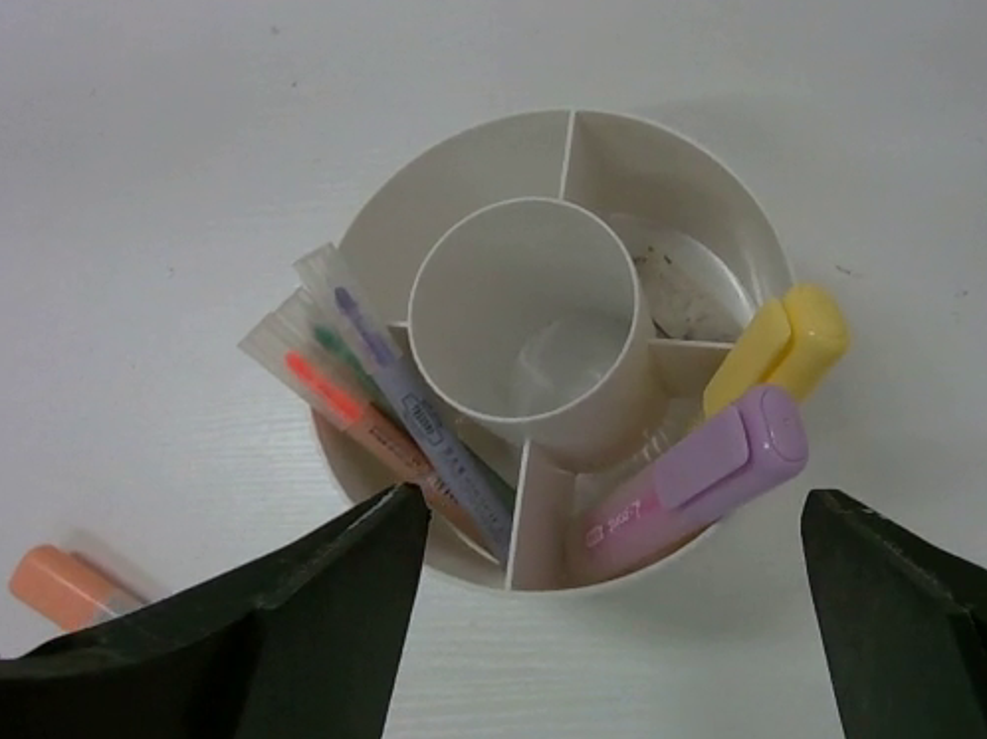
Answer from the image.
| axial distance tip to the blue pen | 7 cm |
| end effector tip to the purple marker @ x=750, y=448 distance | 5 cm |
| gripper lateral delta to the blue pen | Left by 6 cm |
